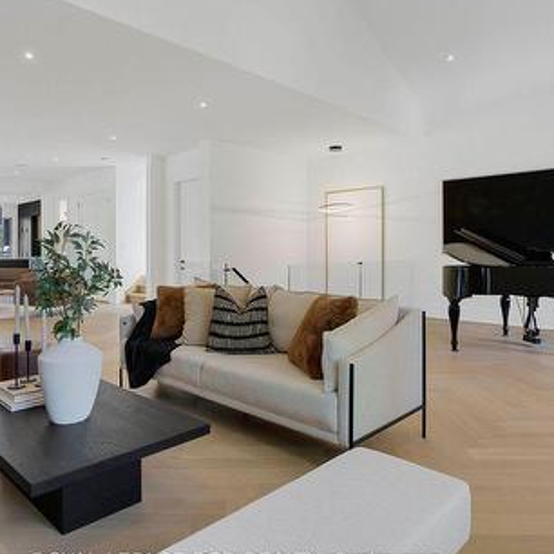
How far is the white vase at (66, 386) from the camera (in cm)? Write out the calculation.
Edge pixels: (70, 338), (70, 424)
True size ≈ 37.9 cm
Size in the image = 424 - 338 = 86 px
Focal length ≈ 470 px
Distance = focal length · true size / size in the image = 470 · 37.9 / 86 = 207.1 cm
